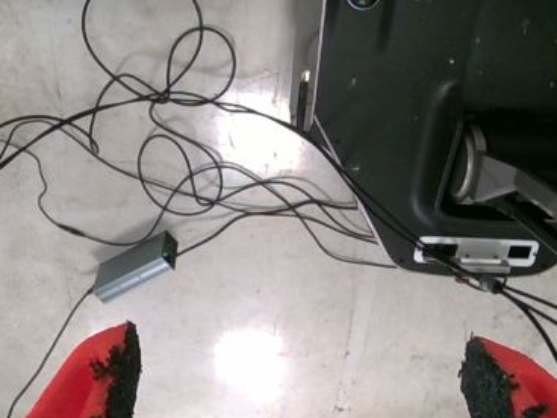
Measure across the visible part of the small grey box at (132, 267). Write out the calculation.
Physical size ≈ 22.0 cm
Edges: (92, 288), (176, 245)
Size in the image = sqrt((176 - 92)^2 + (288 - 245)^2) = 94 px
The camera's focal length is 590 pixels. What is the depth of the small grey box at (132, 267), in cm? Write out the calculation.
Distance from the camera = focal length * physical size / size in the image = 590 * 22.0 / 94 = 138.1 cm
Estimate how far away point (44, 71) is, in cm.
114.4
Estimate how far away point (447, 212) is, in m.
0.945
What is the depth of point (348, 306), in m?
1.537
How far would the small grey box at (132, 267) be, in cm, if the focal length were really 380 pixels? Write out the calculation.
Distance from the camera = focal length * physical size / size in the image = 380 * 22.0 / 94 = 88.9 cm
